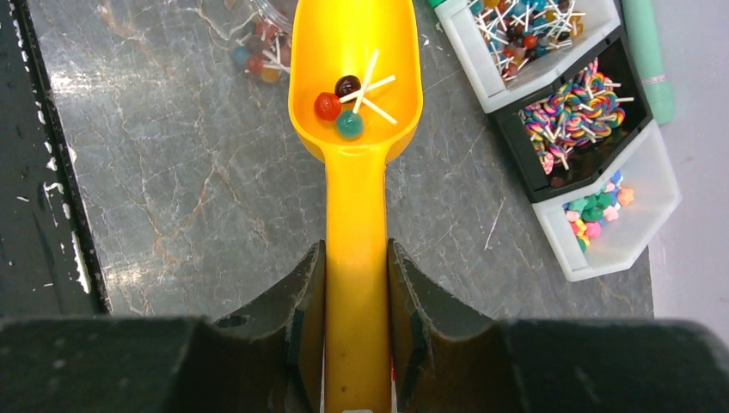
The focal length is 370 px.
Measured from the camera, the closer of the spot at (173, 292) and the spot at (380, 194) is the spot at (380, 194).
The camera is separated from the spot at (127, 260) by 28.2 centimeters.
The z-distance from the camera to the spot at (298, 59) is 16.6 centimeters.
The camera sees the spot at (41, 246) at a depth of 25.9 centimeters.
Looking at the spot at (395, 40) and the spot at (122, 101), the one further back is the spot at (122, 101).
Taking depth into account, the spot at (41, 246) and the spot at (298, 59) are 23.7 centimeters apart.
